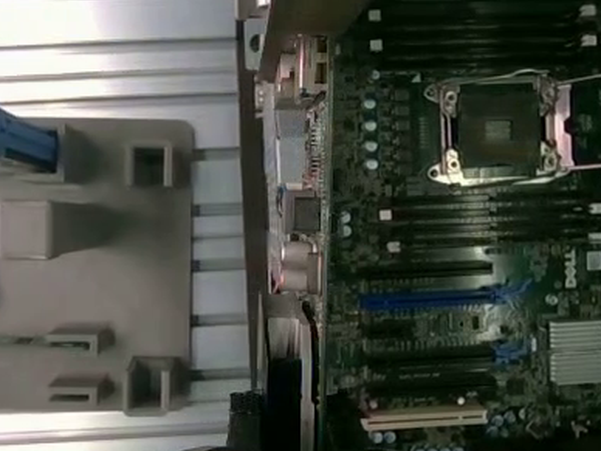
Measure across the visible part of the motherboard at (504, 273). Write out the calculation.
True size ≈ 30.4 cm
Edges: (504, 5), (504, 440)
Apparent size = 440 − 5 = 435 px
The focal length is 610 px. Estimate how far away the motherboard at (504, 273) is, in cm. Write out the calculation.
Distance from the camera = focal length × true size / apparent size = 610 × 30.4 / 435 = 42.6 cm
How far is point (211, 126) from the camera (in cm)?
44.0
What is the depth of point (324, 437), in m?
0.132
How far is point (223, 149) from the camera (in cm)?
44.1
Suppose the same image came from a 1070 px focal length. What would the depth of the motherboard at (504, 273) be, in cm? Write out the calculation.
Distance from the camera = focal length × true size / apparent size = 1070 × 30.4 / 435 = 74.8 cm
